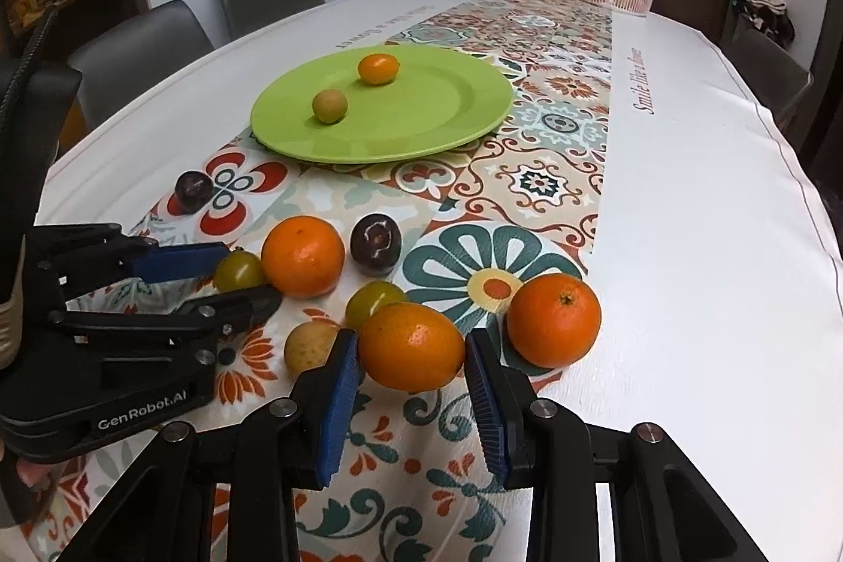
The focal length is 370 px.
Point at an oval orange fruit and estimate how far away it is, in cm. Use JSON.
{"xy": [411, 346], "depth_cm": 11.0}
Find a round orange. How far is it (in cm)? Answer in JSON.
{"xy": [554, 321], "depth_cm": 13.2}
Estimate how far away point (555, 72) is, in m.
0.362
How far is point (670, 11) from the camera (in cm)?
151.0
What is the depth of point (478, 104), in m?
0.276
